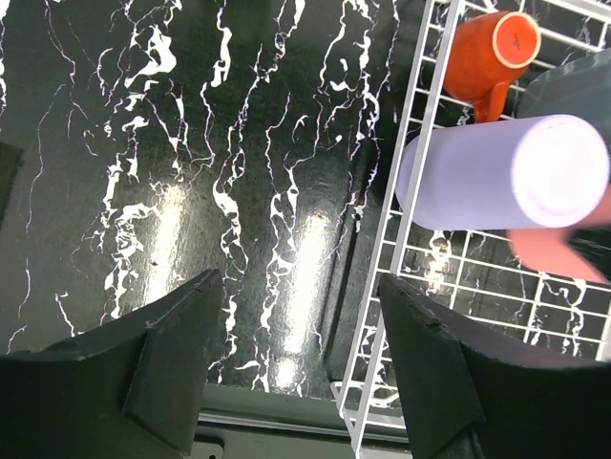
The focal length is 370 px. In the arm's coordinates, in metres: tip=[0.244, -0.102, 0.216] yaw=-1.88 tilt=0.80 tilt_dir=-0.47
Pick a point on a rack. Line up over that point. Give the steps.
Rack: at (368, 401)
Spot straight below the gripper: (269, 235)
Offset right in the picture ≈ 0.067 m
Offset up in the picture ≈ -0.114 m
Picture right, in the arm's axes = (cos(yaw), sin(yaw)) = (cos(-1.88), sin(-1.88)) = (-0.304, -0.953)
Picture up, in the arm's axes = (-sin(yaw), cos(yaw)) = (0.953, -0.304)
Move = offset right × picture right + offset up × picture up = 0.067 × (-0.304, -0.953) + (-0.114) × (0.953, -0.304) = (-0.129, -0.029) m
Target = tip + move = (0.244, -0.102) + (-0.129, -0.029) = (0.115, -0.131) m
Length of the move = √((-0.129)² + (-0.029)²) = 0.132 m
Lined up before the move (within 0.02 m)? 0.132 ≥ 0.02, so no
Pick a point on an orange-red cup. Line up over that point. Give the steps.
Orange-red cup: at (495, 45)
Spot straight below the gripper: (269, 235)
Offset right in the picture ≈ 0.152 m
Offset up in the picture ≈ 0.143 m
Picture right, in the arm's axes = (cos(yaw), sin(yaw)) = (cos(-1.88), sin(-1.88)) = (-0.304, -0.953)
Picture up, in the arm's axes = (-sin(yaw), cos(yaw)) = (0.953, -0.304)
Move = offset right × picture right + offset up × picture up = 0.152 × (-0.304, -0.953) + 0.143 × (0.953, -0.304) = (0.090, -0.188) m
Target = tip + move = (0.244, -0.102) + (0.090, -0.188) = (0.334, -0.290) m
Length of the move = √(0.090² + (-0.188)²) = 0.208 m
Lined up before the move (within 0.02 m)? 0.208 ≥ 0.02, so no
